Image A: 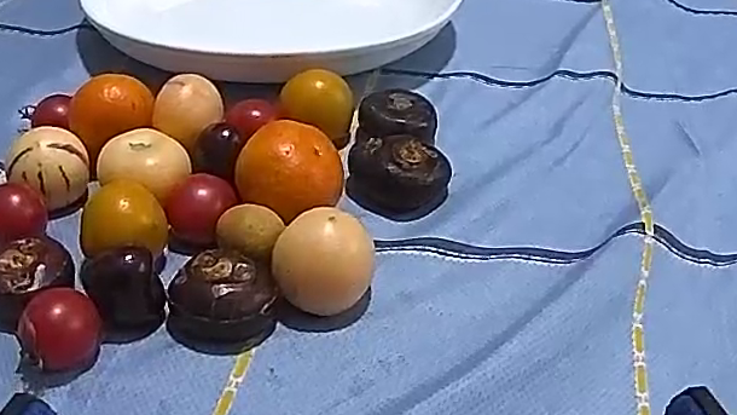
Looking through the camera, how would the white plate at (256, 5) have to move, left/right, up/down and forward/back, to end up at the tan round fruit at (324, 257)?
63 millimetres right; 156 millimetres down; 244 millimetres back

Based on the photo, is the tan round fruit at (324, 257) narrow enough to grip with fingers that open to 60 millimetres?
yes

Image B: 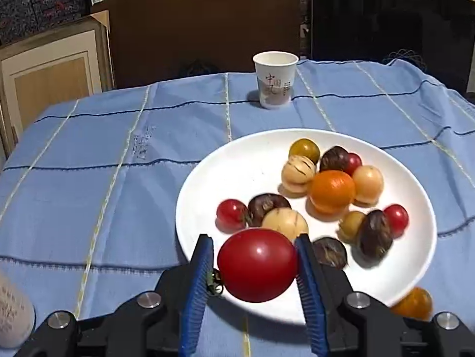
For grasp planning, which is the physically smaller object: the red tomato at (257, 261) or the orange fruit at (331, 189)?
the red tomato

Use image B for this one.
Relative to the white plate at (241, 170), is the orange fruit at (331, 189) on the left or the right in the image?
right

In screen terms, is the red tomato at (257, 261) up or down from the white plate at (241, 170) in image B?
down

